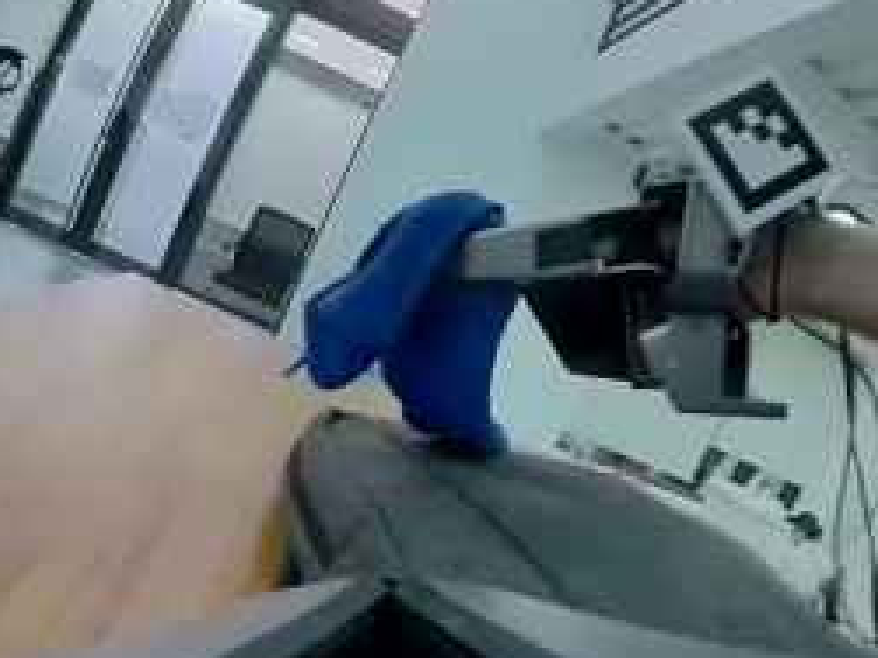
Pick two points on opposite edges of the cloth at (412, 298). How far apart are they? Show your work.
True span ≈ 12.1 cm
Edges: (402, 407), (422, 201)
Span in the image = √((422 − 402)² + (407 − 201)²) = 207 px
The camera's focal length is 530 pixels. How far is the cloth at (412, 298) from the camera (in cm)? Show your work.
Distance = focal length × true span / span in the image = 530 × 12.1 / 207 = 31.0 cm
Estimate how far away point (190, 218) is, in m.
3.96
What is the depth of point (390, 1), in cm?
387.1
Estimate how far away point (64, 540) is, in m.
0.26
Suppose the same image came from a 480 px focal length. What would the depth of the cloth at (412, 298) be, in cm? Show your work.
Distance = focal length × true span / span in the image = 480 × 12.1 / 207 = 28.1 cm
